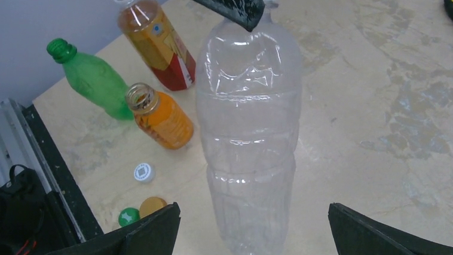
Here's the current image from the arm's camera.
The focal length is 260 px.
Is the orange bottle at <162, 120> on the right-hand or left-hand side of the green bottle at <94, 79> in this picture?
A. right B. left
A. right
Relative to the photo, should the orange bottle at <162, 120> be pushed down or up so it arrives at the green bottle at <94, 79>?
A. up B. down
A. up
